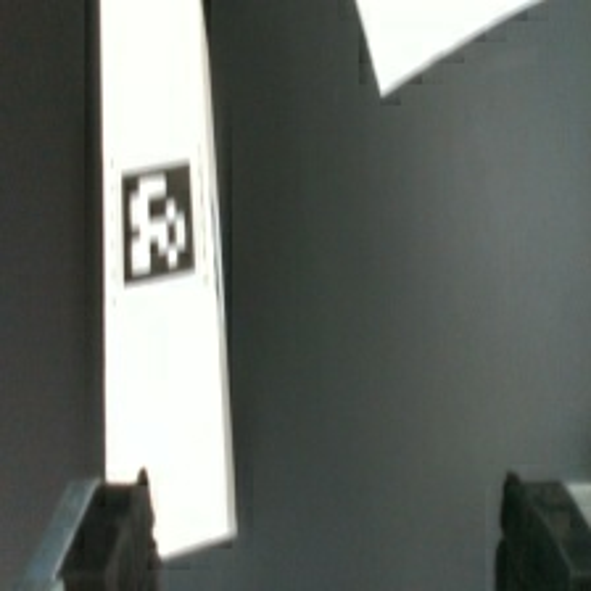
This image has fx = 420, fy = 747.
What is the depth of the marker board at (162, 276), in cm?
11.9
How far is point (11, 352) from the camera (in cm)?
14.5
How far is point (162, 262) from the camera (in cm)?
12.2
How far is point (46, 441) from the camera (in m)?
0.140
